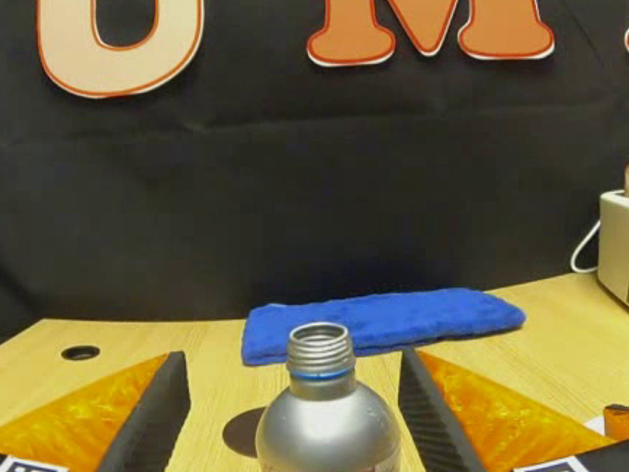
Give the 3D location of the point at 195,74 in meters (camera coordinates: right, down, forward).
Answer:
(-0.155, -0.236, 0.556)

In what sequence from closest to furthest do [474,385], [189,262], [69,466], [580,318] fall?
[69,466], [474,385], [580,318], [189,262]

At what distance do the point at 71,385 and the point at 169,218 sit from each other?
0.959 feet

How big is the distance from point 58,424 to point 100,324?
0.63 meters

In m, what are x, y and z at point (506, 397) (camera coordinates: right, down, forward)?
(0.058, 0.058, 0.127)

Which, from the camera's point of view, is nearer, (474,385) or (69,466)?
(69,466)

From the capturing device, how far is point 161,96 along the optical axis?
56.3 centimetres

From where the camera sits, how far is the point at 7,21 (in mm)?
520

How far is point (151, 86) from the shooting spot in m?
0.56

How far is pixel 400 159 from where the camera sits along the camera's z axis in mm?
622

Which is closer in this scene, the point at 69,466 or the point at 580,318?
the point at 69,466

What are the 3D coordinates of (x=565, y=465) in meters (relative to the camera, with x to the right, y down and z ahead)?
(0.057, 0.062, 0.082)

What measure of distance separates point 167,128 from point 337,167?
237 millimetres

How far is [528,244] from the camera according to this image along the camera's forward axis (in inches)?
26.56

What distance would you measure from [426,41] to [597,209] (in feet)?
1.32

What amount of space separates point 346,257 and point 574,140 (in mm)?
396

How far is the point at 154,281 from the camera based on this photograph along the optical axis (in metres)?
0.66

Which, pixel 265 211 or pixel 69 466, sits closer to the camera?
pixel 69 466

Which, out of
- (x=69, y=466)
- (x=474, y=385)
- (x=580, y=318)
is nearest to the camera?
(x=69, y=466)

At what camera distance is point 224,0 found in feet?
1.72

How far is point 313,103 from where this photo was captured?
1.909 ft

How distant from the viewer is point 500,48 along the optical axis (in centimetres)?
56.1

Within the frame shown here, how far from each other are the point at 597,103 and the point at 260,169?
0.52 m
